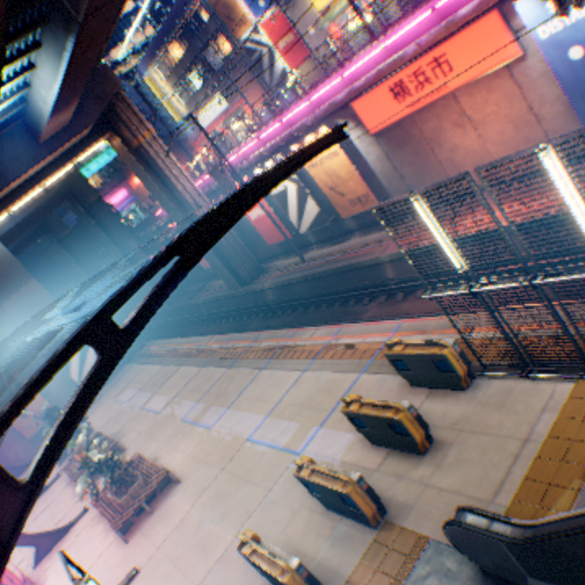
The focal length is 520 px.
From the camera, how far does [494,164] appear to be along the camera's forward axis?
366 inches

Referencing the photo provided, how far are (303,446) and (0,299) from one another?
27.6 m

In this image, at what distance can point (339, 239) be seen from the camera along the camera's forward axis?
2878cm

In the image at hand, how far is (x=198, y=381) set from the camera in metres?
24.8

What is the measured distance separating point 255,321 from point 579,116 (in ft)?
62.0

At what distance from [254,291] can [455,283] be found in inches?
876

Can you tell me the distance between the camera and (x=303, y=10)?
3391 centimetres

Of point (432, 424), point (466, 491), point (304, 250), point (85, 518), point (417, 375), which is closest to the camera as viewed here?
point (466, 491)

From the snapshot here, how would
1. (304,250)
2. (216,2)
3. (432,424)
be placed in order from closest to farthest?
(432,424)
(304,250)
(216,2)

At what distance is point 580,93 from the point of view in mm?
16654

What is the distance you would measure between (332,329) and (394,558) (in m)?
10.9

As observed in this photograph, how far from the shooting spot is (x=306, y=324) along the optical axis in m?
25.8

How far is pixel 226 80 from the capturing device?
4615 cm

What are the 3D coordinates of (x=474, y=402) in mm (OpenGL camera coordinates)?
(4015, -2534, -12391)

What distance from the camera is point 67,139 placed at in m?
27.3

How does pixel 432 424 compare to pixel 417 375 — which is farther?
pixel 417 375

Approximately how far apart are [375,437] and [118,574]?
936cm

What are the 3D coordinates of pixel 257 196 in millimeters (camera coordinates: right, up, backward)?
(-739, 1822, -10184)

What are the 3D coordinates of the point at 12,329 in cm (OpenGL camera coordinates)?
(-1931, -257, -3358)

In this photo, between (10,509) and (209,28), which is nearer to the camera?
(10,509)

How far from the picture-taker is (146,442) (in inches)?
895

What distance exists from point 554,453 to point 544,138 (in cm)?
1241

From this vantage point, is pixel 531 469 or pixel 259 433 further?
pixel 259 433
